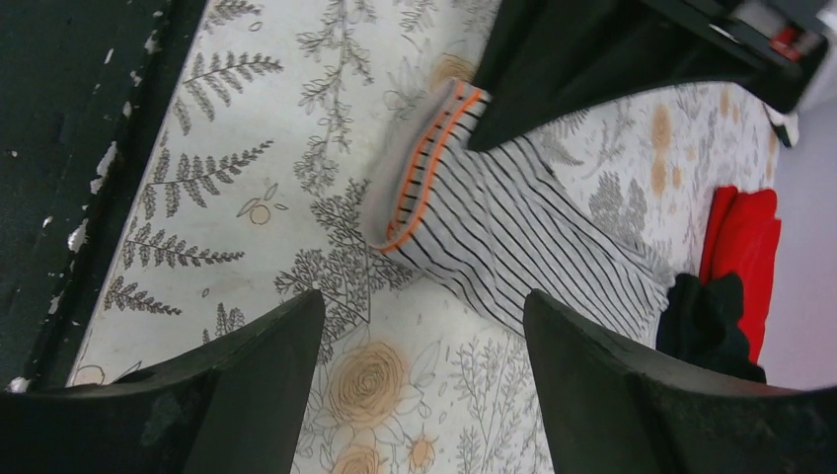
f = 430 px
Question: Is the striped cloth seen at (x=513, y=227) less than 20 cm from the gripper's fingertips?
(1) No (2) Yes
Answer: 2

